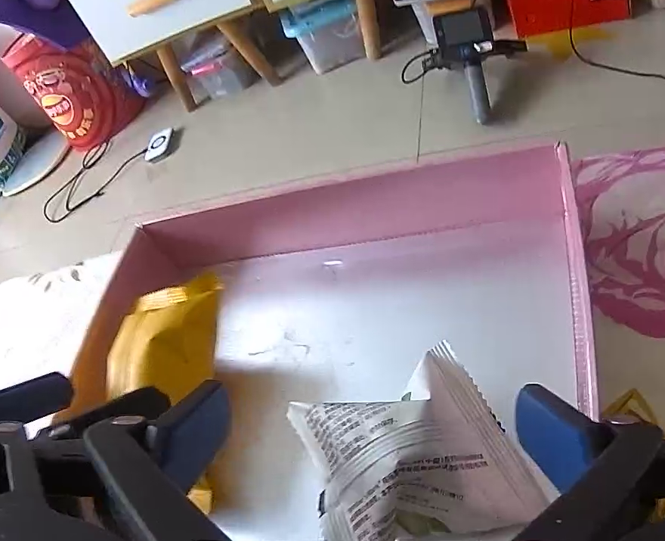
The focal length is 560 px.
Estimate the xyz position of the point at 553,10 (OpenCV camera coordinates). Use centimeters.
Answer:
(39.1, -46.7, 87.8)

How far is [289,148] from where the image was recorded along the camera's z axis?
1.005 m

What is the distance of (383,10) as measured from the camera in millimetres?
1034

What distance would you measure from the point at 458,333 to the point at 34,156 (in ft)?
5.420

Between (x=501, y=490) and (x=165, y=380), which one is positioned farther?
(x=165, y=380)

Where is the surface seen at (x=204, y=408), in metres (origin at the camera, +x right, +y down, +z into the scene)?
(-0.029, 0.031, 0.123)

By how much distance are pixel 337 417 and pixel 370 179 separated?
0.129 m

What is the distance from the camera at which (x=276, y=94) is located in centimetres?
114.0

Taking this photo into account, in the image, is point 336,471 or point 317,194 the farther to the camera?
point 317,194

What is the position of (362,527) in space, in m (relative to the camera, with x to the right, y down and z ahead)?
(0.009, 0.083, 0.169)

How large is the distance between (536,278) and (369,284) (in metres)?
0.085

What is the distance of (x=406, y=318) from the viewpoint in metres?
0.267

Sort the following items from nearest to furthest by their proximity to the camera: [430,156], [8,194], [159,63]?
[430,156]
[159,63]
[8,194]

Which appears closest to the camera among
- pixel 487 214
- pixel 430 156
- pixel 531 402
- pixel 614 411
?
pixel 531 402

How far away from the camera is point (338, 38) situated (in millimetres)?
1069

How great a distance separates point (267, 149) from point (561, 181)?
0.843 m

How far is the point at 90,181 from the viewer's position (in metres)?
1.253

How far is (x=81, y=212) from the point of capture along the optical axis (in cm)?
118.7

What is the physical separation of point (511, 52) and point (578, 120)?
0.567ft

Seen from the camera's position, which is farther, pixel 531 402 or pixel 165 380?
pixel 165 380

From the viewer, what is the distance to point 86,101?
1278mm

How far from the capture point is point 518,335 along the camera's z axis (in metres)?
0.237

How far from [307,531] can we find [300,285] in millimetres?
134
